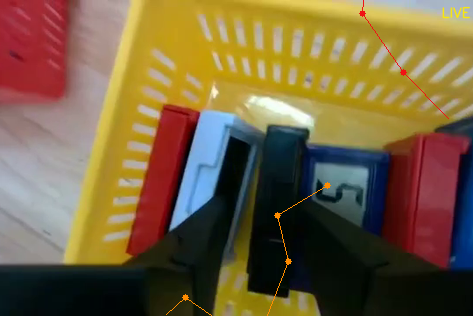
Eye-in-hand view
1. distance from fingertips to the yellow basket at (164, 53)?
around 0.070 m
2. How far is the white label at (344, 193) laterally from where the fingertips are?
right by 0.029 m
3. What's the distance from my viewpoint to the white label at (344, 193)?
around 0.101 m
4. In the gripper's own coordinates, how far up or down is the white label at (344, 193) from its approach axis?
up by 0.009 m
